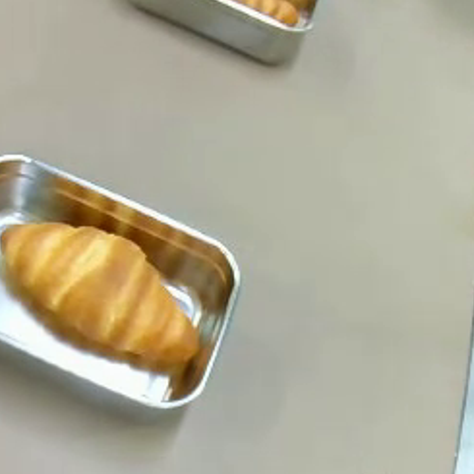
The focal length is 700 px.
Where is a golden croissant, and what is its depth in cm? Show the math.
Pixel: (89, 281)
Endpoints: (2, 256), (190, 321)
Apparent span = √((190 - 2)² + (321 - 256)²) = 199 px
Real span ≈ 13.1 cm
Distance = focal length · real span / apparent span = 700 · 13.1 / 199 = 46.1 cm
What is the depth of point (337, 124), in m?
0.630
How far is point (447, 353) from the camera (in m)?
0.540
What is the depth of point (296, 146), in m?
0.601
